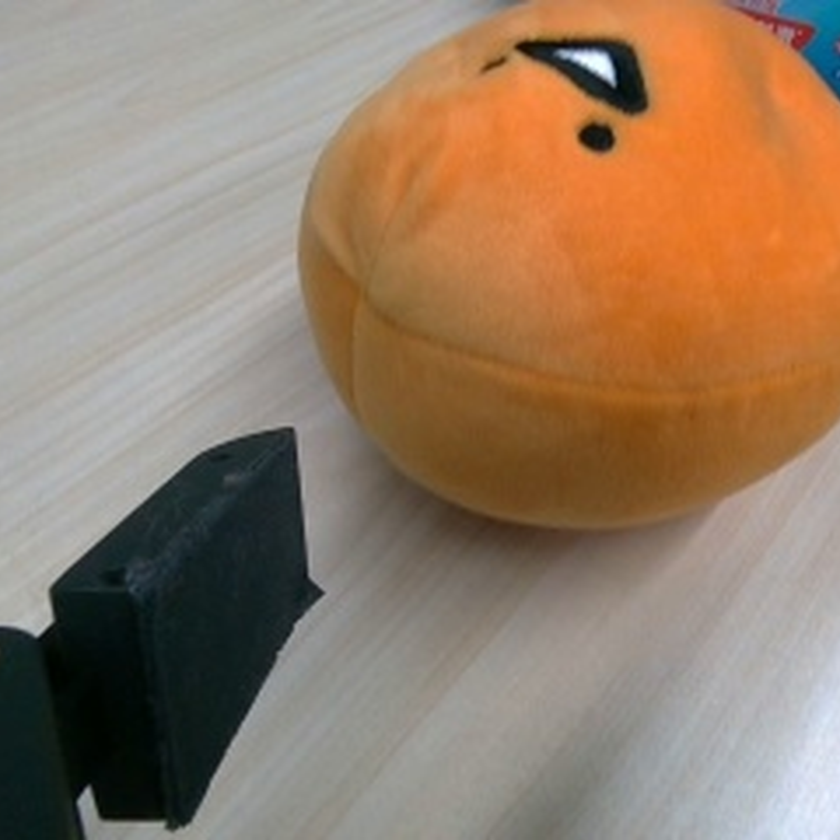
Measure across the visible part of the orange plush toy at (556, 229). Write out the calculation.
Actual span ≈ 10.2 cm
Edge pixels: (380, 95), (823, 433)
Apparent span = √((823 − 380)² + (433 − 95)²) = 557 px
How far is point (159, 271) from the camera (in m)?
0.231
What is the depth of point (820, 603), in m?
0.189
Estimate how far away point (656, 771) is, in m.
0.160
